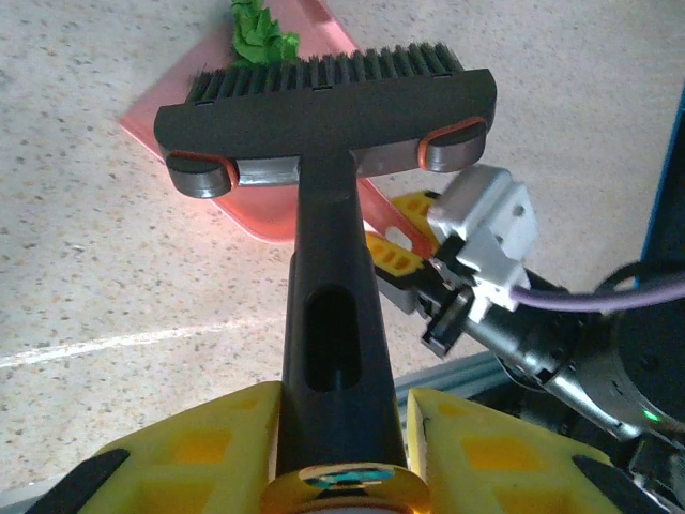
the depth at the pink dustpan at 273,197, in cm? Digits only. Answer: 28.3
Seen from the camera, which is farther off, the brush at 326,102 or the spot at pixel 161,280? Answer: spot at pixel 161,280
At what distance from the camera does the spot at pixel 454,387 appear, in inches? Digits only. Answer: 18.7
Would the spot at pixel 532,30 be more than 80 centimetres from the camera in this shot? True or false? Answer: false
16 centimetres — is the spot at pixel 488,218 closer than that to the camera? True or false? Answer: false
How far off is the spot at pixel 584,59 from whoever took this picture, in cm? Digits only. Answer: 45.4
